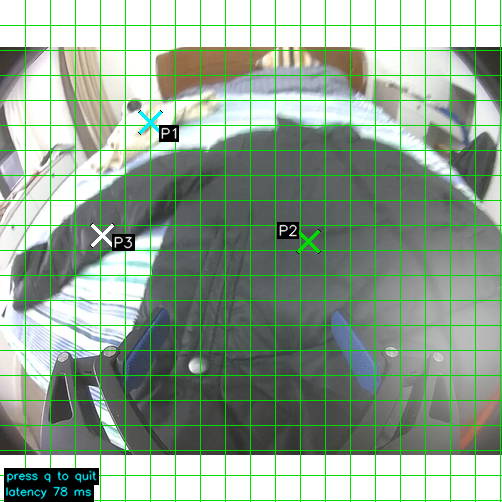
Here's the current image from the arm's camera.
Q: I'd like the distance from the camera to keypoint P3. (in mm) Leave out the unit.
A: 209
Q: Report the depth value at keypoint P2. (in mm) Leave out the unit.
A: 167
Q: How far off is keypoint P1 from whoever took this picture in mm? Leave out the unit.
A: 477
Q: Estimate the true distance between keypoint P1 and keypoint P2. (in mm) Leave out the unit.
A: 669
